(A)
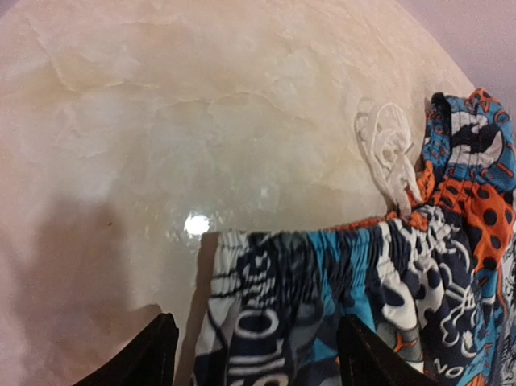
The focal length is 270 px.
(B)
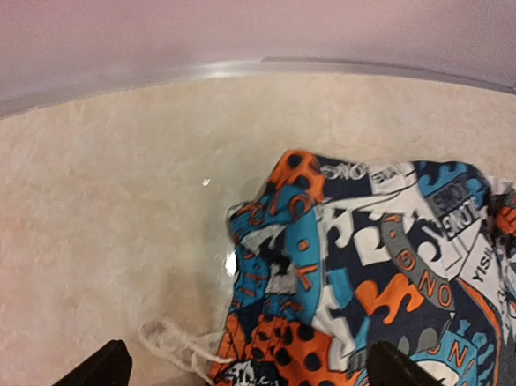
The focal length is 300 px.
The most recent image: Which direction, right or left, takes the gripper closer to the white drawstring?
left

